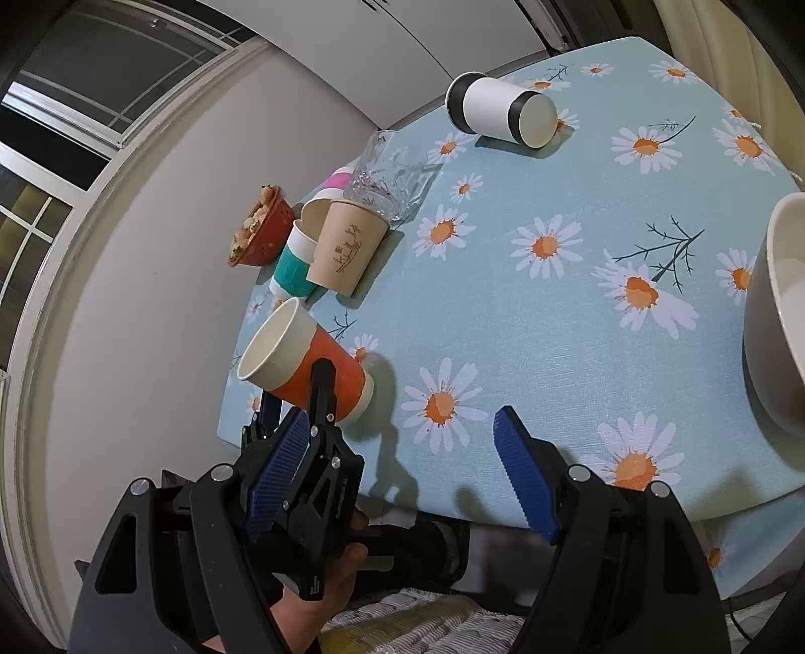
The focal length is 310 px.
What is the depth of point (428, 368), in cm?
22.4
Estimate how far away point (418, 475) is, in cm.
19.5
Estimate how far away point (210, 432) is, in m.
0.684
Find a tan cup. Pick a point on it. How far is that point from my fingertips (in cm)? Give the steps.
Where the fingertips would meet: pixel (401, 420), depth ≈ 12.9 cm
Tan cup: pixel (347, 247), depth ≈ 28.4 cm
Ahead = object depth - fingertip depth = 28.4 - 12.9 = 15.5 cm
Right of the fingertips ≈ -5.0 cm
Down from the fingertips ≈ -12.0 cm
Straight-line distance = sqrt(ahead^2 + right^2 + down^2) = sqrt(15.5^2 + (-5.0)^2 + (-12.0)^2) = 20.2 cm
